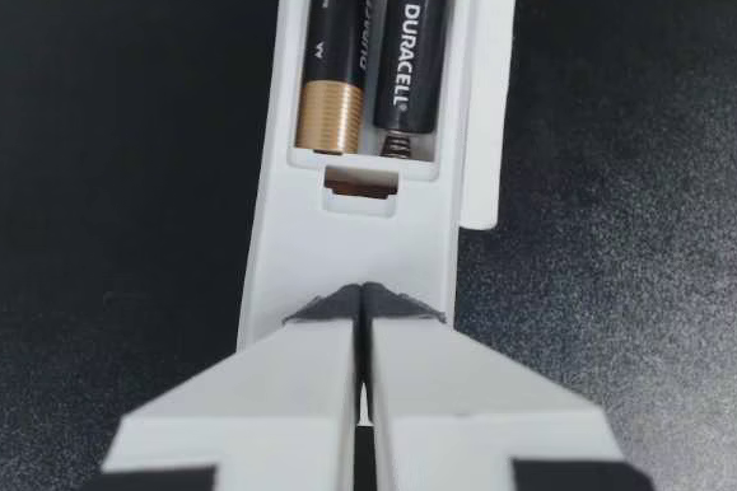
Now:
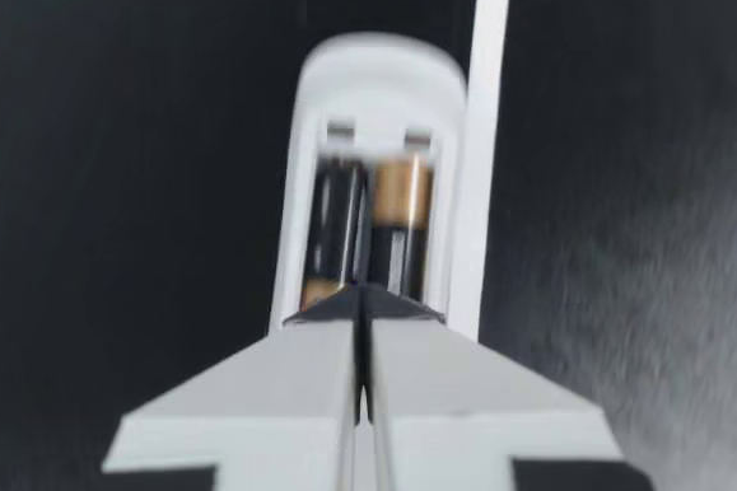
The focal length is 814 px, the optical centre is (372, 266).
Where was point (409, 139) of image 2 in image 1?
out of view
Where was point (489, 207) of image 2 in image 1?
[515, 6]
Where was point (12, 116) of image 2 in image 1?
out of view
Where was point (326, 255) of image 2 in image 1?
[329, 46]
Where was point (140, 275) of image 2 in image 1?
[119, 84]
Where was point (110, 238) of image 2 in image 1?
[83, 43]
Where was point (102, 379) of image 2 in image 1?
[80, 201]
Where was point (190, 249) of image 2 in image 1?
[175, 55]
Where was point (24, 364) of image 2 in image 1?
out of view
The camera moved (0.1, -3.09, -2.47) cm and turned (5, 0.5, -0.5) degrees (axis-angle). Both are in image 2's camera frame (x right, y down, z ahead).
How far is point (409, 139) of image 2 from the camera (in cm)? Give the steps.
Match in image 1: out of view, so can't triangulate
Depth ≈ 21.9 cm
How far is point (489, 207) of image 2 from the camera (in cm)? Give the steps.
Match in image 1: (515, 6)
Lens distortion: small
Corrected for the turn = (515, 6) rotated by (-5, -0.5, 0.5) degrees = (506, 84)
Parallax in y = 84 - 207 = -123 px
Pixels from centre = 84 - 266 = -182 px
Depth = (focal length * move down - pixels from centre * move ahead) / parallax = (814 * (-3.09) - (-182) * (-2.47)) / (-123) = (-2515.26 - 449.54) / (-123) = -2964.8 / (-123) = 24.1 cm
